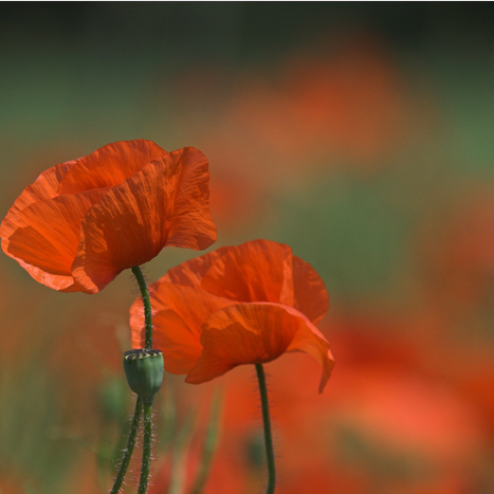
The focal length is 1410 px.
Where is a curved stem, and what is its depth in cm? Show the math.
Position in the image: (146, 307)
Endpoints: (139, 267), (151, 347)
Span in pixels = √((151 − 139)² + (347 − 267)²) = 81 px
Physical span ≈ 2.3 cm
Depth = focal length × physical span / span in pixels = 1410 × 2.3 / 81 = 40.0 cm
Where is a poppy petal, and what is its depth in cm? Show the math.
Position in the image: (257, 340)
Endpoints: (201, 344), (322, 334)
Span in pixels = √((322 − 201)² + (344 − 334)²) = 121 px
Physical span ≈ 3.9 cm
Depth = focal length × physical span / span in pixels = 1410 × 3.9 / 121 = 45.4 cm
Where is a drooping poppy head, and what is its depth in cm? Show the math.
Position in the image: (109, 214)
Endpoints: (3, 250), (208, 180)
Span in pixels = √((208 − 3)² + (250 − 180)²) = 217 px
Physical span ≈ 6.7 cm
Depth = focal length × physical span / span in pixels = 1410 × 6.7 / 217 = 43.5 cm
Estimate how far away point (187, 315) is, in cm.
46.1
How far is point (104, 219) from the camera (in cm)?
42.5
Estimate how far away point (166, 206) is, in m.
0.439
